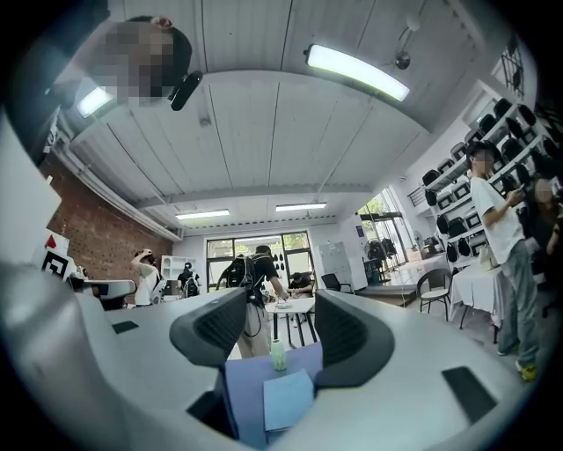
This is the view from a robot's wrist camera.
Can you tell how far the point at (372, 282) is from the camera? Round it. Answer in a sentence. The point at (372, 282) appears at a camera distance of 386 centimetres.
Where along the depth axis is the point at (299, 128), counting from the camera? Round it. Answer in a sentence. The camera sees the point at (299, 128) at a depth of 157 centimetres.
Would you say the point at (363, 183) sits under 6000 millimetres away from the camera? yes
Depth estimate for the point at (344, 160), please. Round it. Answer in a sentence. The camera sees the point at (344, 160) at a depth of 220 centimetres.
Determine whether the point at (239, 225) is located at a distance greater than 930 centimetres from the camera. no
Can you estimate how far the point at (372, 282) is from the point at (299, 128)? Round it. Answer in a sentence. Taking depth into account, the point at (299, 128) and the point at (372, 282) are 497 centimetres apart.
